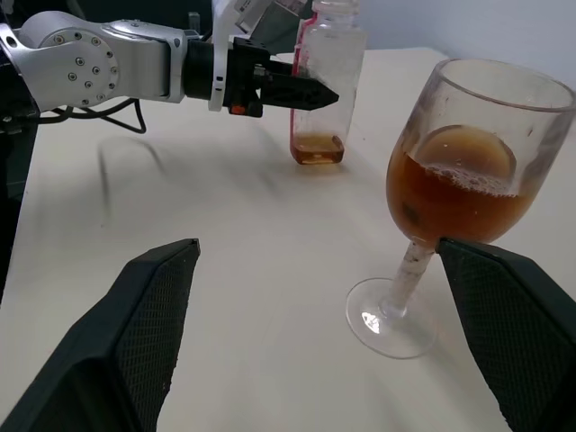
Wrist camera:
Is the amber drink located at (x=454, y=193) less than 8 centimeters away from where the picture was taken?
no
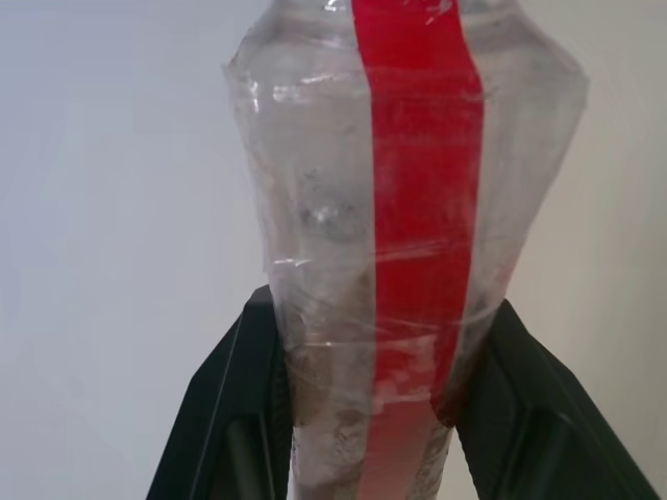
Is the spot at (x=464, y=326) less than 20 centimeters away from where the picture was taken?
yes
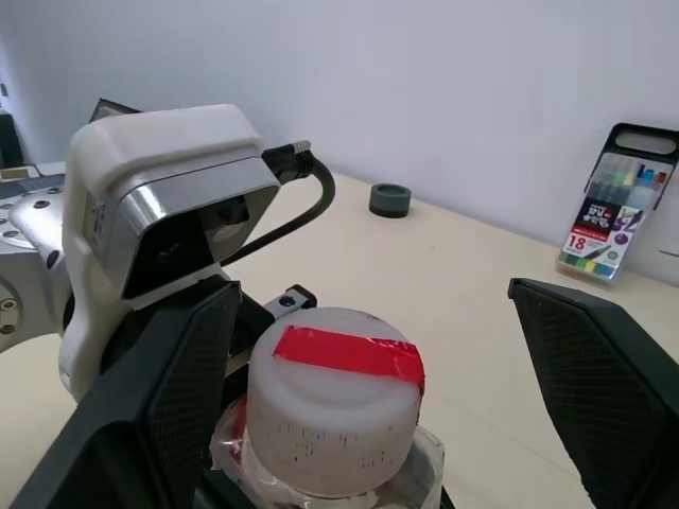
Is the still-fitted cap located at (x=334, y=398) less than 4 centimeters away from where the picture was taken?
no
